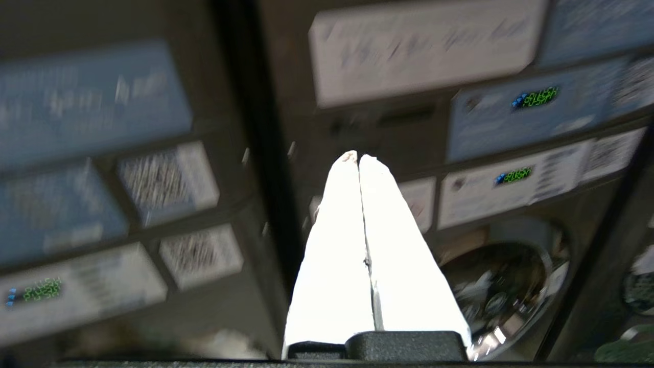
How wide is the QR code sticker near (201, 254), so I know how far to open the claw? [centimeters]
10.4 centimetres
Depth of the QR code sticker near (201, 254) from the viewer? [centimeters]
49.6 centimetres
